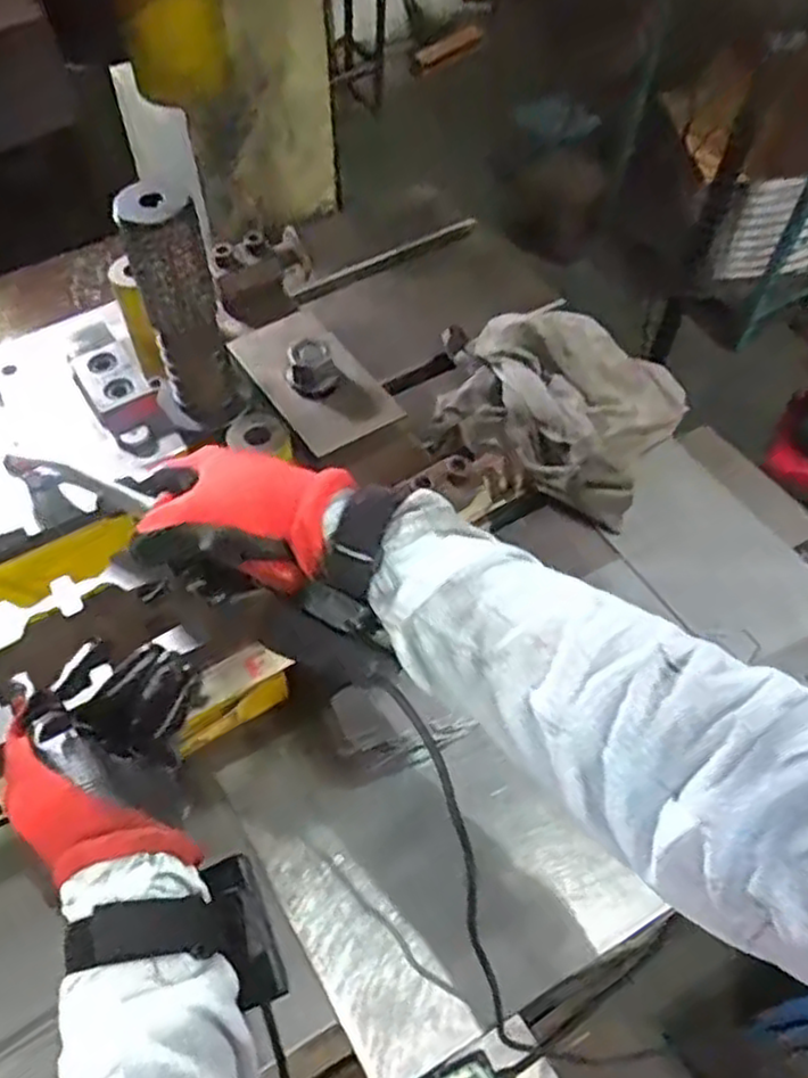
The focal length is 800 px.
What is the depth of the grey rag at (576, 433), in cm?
76.9
